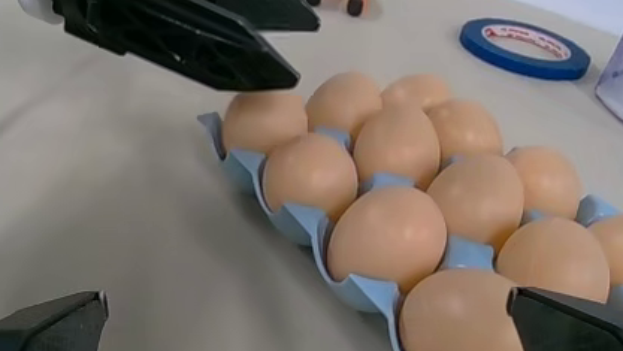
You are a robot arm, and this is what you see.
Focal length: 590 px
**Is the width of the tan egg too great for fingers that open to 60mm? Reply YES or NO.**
NO

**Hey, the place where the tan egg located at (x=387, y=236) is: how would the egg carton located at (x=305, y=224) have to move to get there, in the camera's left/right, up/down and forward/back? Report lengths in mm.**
right 30mm, then down 5mm, then back 15mm

